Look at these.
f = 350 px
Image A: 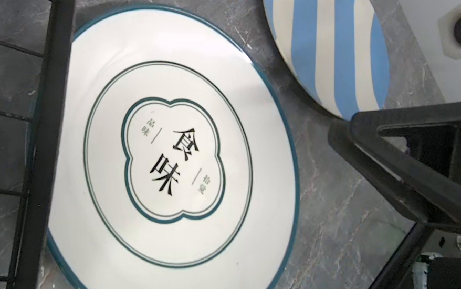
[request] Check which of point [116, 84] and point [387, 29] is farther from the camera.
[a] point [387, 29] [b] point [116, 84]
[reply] [a]
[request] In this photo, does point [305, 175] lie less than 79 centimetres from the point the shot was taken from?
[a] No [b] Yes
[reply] [b]
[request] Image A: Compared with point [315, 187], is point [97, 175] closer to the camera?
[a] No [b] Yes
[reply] [b]
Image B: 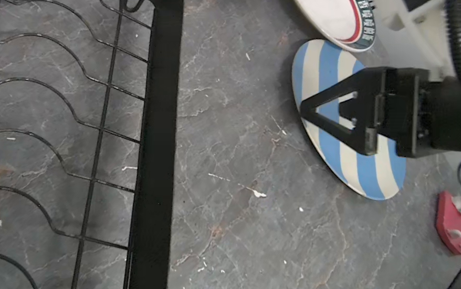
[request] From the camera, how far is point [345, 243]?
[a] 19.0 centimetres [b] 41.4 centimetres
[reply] [b]
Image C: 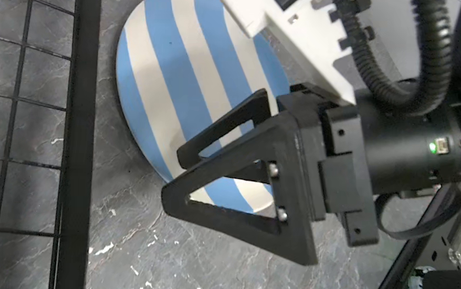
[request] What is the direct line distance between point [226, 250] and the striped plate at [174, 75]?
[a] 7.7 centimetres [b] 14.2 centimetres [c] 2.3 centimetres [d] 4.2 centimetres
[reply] [b]
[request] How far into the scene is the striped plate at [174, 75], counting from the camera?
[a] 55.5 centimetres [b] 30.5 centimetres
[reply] [b]
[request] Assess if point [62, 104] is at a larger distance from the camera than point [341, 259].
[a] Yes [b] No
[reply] [b]
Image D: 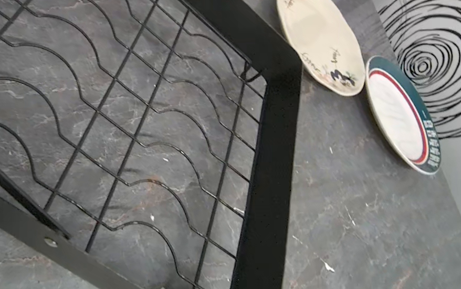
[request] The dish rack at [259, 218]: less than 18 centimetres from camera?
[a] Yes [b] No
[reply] [b]
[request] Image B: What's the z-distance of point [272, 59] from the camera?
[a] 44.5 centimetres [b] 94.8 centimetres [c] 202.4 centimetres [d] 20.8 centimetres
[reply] [a]
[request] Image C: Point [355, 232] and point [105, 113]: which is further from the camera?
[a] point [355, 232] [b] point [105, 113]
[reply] [b]
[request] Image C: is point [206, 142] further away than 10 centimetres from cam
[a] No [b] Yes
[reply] [b]
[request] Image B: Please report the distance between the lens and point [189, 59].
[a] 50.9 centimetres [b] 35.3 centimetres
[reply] [b]
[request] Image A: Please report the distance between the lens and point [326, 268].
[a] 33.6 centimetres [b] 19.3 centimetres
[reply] [a]
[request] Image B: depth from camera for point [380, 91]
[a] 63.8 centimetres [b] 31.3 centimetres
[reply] [b]
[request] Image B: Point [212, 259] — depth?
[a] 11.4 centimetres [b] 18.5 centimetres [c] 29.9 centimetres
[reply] [c]
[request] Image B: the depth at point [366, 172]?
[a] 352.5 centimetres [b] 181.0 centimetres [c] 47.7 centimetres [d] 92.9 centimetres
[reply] [c]
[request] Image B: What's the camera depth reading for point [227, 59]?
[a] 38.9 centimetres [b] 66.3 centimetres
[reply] [a]
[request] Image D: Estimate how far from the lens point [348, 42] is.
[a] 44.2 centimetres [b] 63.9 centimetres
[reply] [b]
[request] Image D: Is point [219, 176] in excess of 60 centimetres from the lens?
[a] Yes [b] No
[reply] [b]
